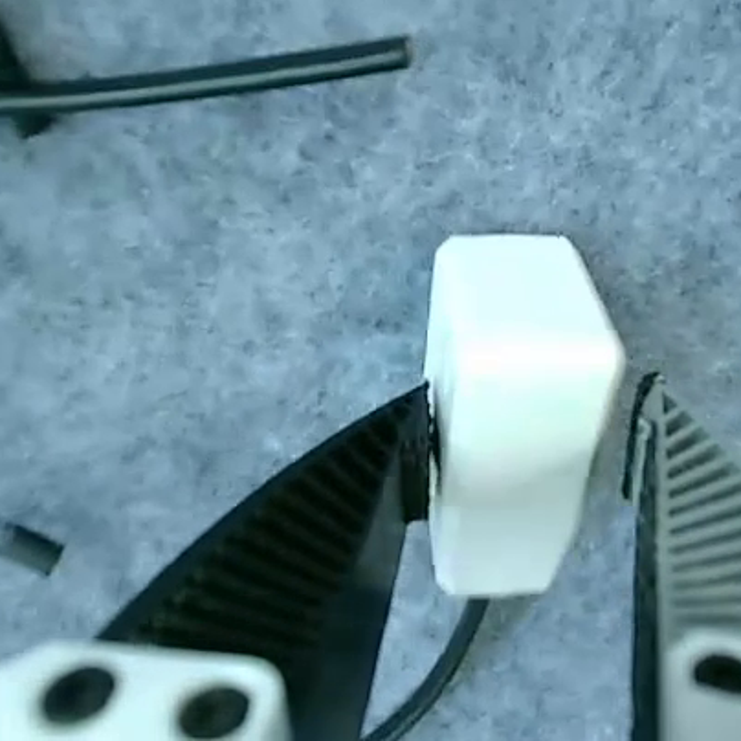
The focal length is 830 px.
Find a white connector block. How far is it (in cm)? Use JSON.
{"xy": [519, 391], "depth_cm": 10.3}
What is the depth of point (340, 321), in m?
0.127
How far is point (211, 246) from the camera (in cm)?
11.9
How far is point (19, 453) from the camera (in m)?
0.132
